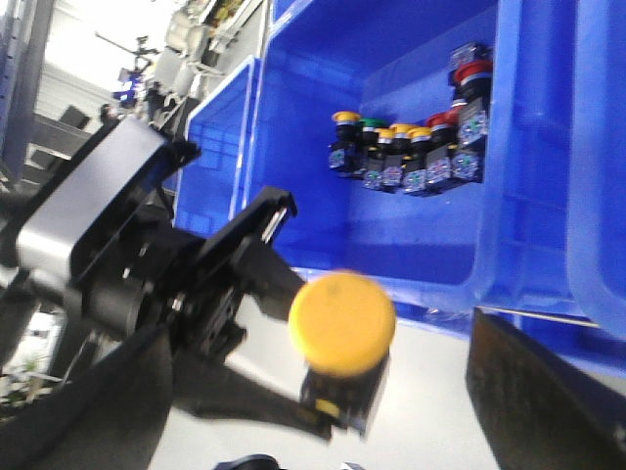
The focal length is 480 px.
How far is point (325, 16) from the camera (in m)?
0.564
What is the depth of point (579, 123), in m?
0.230
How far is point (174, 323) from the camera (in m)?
0.219
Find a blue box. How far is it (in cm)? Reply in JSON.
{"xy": [220, 122], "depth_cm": 103.2}
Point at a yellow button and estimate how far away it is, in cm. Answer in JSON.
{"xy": [342, 315], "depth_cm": 17.2}
